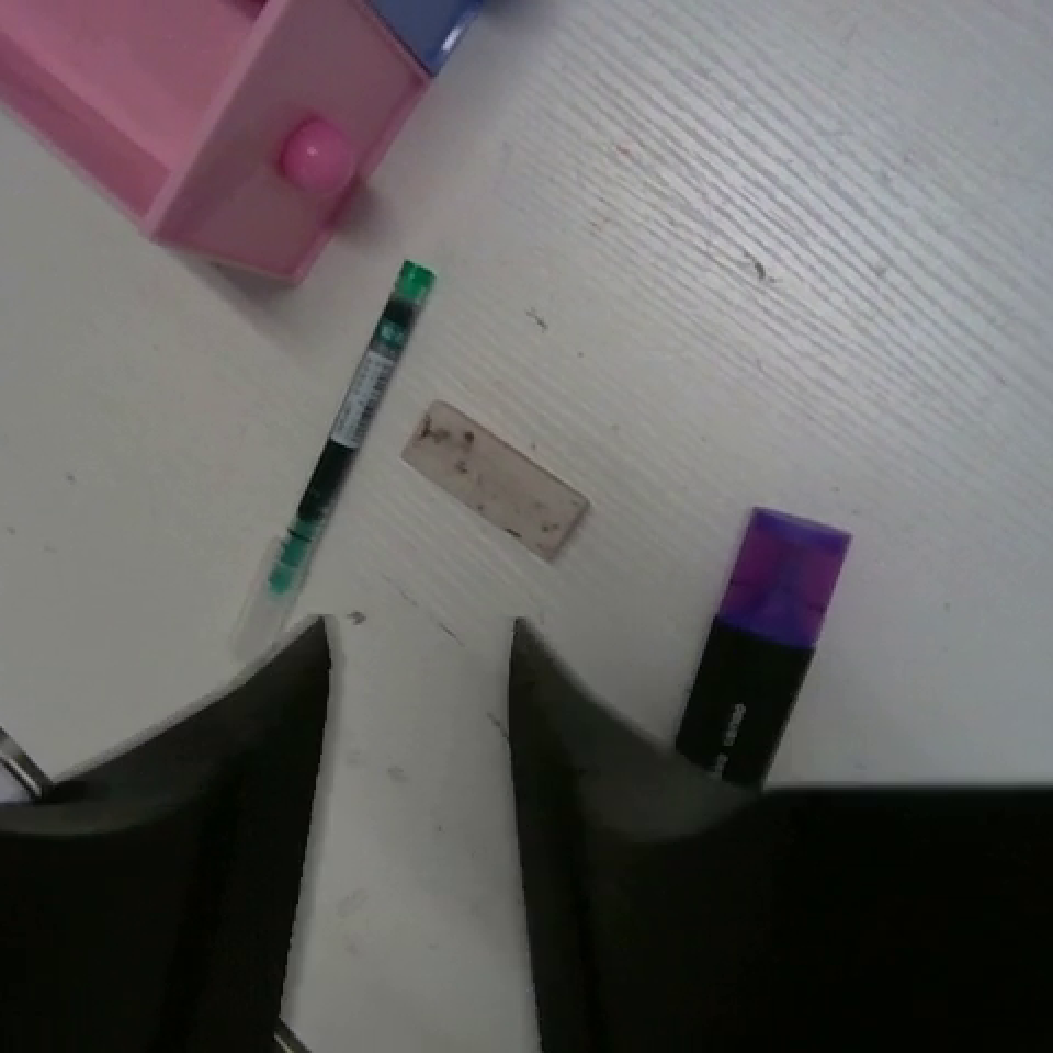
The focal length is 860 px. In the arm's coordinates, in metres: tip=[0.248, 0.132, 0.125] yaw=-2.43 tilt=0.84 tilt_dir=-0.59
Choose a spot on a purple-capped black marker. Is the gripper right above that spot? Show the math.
Purple-capped black marker: at (766, 630)
Going straight down, the gripper lands at: (546, 563)
Error right in the image ≈ 0.062 m
Error up in the image ≈ -0.014 m
Image right, in the arm's axes = (cos(yaw), sin(yaw)) = (cos(-2.43), sin(-2.43)) = (-0.757, -0.653)
Image up, in the arm's axes = (-sin(yaw), cos(yaw)) = (0.653, -0.757)
Move = error right × image right + error up × image up = 0.062 × (-0.757, -0.653) + (-0.014) × (0.653, -0.757) = (-0.056, -0.030) m
Goal = tip + move = (0.248, 0.132) + (-0.056, -0.030) = (0.192, 0.102) m
Length of the move = √((-0.056)² + (-0.030)²) = 0.064 m
Lined up (within 0.02 m)? 0.064 ≥ 0.02, so no
